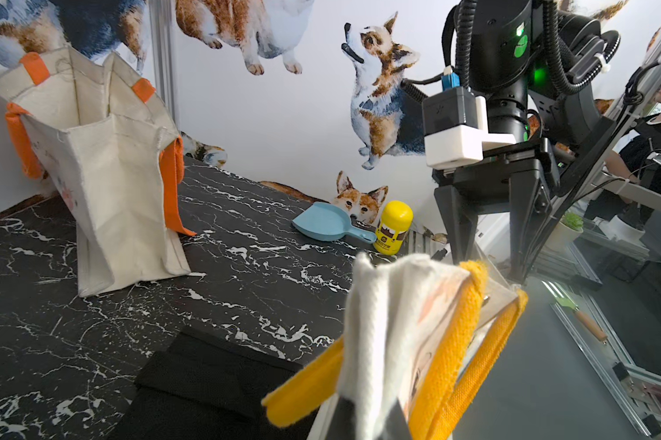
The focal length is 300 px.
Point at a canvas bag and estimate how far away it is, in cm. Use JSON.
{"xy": [93, 130], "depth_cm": 36.1}
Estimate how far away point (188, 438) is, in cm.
34.2
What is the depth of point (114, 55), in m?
0.545
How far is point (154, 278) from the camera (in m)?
0.492
